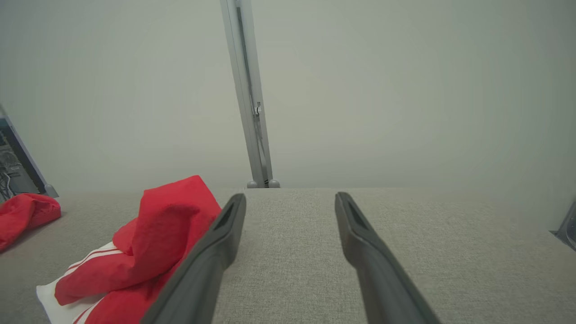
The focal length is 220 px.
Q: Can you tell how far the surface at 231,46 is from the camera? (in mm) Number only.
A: 593
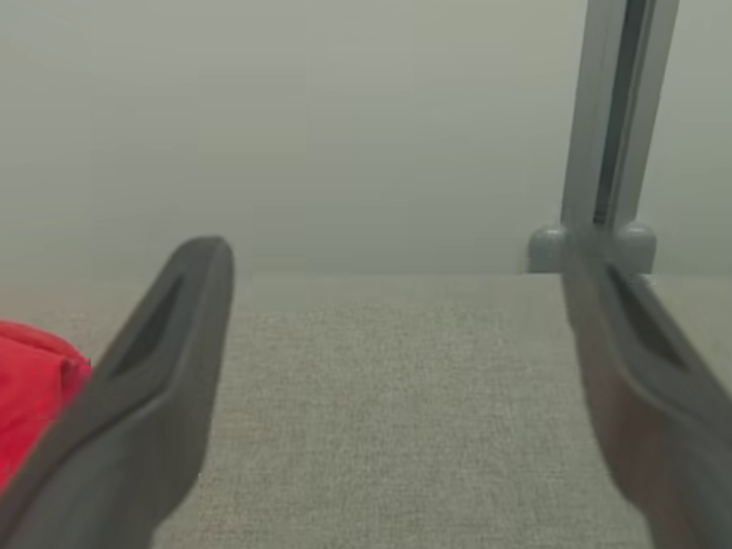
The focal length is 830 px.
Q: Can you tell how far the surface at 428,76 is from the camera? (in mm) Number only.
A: 665
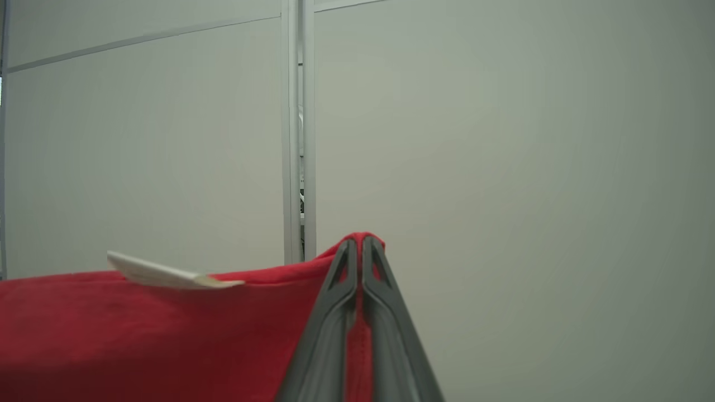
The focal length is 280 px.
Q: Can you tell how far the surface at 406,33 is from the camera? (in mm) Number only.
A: 595
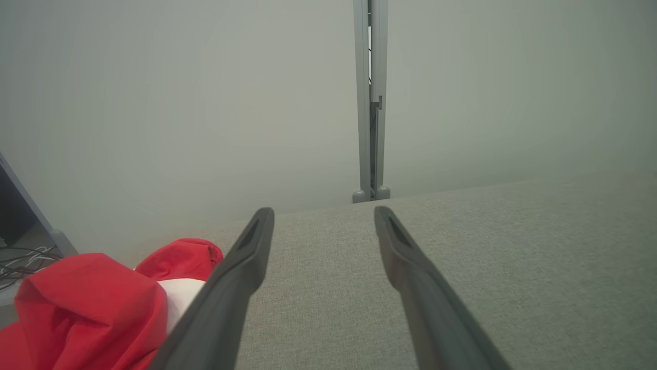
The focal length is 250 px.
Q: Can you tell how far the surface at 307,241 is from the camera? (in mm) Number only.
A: 378
